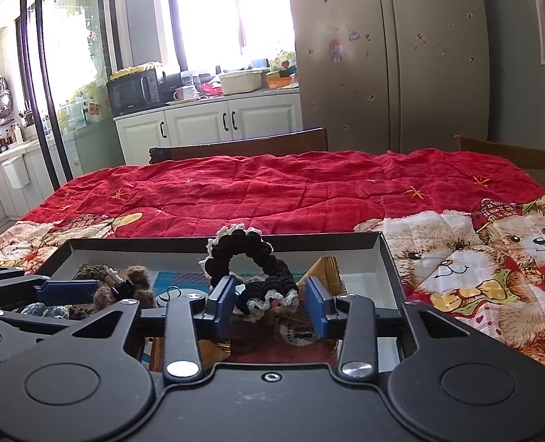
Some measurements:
Say the depth of the point at 191,122. Reply in plain English. The distance between the lens and the point at 191,122 is 176.2 cm.
Is the point at 403,30 in front of the point at 236,180, as seen from the camera? no
Tell me how far into the scene the point at 62,114 sits, measured from the camera. Reply in plain English. The depth at the point at 62,114 is 151.7 cm.
Estimate how far from the lens the point at 195,412 is. Reply in plain English. The image puts the point at 195,412 at a depth of 4.5 cm.
How long would a straight line from the point at 62,114 to the point at 191,122 be? Reply in plain English. Taking depth into account, the point at 62,114 and the point at 191,122 are 91.8 cm apart.
Quick check: how far is the point at 421,320 from the point at 195,412? Reply in plain English. The segment joining the point at 421,320 and the point at 195,412 has a length of 6.4 cm.
